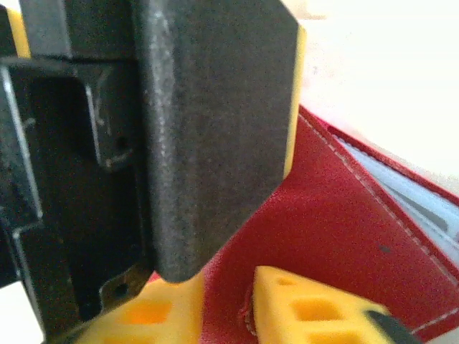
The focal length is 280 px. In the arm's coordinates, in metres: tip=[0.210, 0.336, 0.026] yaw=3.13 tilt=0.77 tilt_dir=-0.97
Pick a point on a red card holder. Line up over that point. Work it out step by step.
Red card holder: at (330, 227)
Spot straight below the gripper: (238, 278)
Offset right in the image ≈ 0.030 m
Offset up in the image ≈ 0.018 m
Image right, in the arm's axes = (cos(yaw), sin(yaw)) = (cos(3.13), sin(3.13)) = (-1.000, 0.012)
Image up, in the arm's axes = (-sin(yaw), cos(yaw)) = (-0.012, -1.000)
Move = offset right · image right + offset up · image up = 0.030 · (-1.000, 0.012) + 0.018 · (-0.012, -1.000) = (-0.030, -0.018) m
Target = tip + move = (0.210, 0.336) + (-0.030, -0.018) = (0.180, 0.318) m
Length of the move = √((-0.030)² + (-0.018)²) = 0.035 m
Lined up to begin with (within 0.02 m)? 0.035 ≥ 0.02, so no
